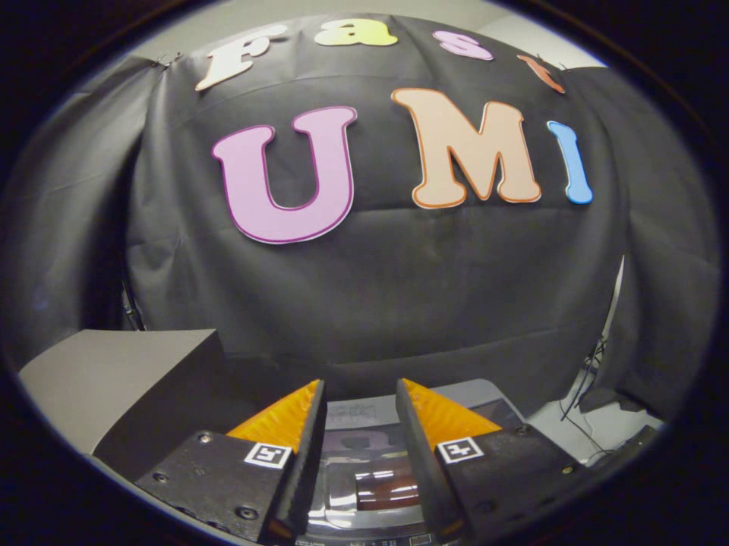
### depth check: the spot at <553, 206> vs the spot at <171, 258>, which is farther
spot at <553, 206>

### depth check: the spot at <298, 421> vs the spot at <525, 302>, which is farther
spot at <525, 302>

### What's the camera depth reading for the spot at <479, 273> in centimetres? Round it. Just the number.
50

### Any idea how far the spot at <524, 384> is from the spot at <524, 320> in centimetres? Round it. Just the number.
22

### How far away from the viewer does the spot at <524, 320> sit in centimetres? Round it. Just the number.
51

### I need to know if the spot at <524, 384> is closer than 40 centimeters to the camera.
No.

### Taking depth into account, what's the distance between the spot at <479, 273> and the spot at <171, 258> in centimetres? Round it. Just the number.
67

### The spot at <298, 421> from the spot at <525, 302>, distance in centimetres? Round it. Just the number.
59

